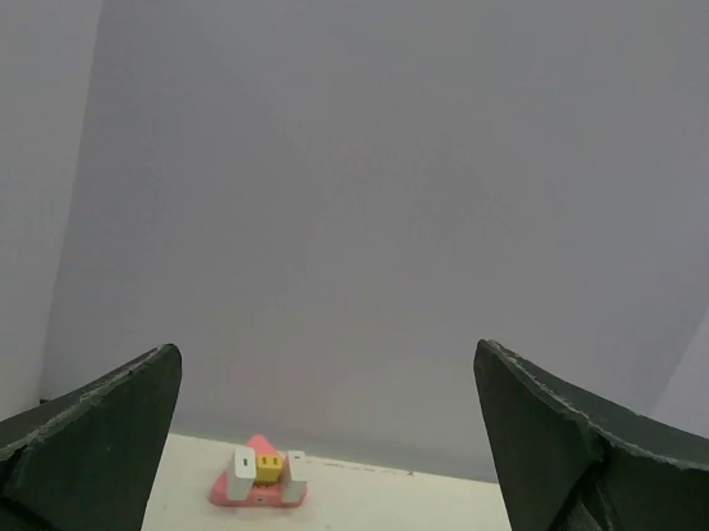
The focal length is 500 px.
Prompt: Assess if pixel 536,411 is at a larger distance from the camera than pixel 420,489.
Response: No

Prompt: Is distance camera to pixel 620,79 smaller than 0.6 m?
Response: No

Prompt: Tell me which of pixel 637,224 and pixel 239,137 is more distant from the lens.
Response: I'd go with pixel 637,224.

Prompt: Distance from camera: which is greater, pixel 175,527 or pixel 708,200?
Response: Pixel 708,200, by depth.

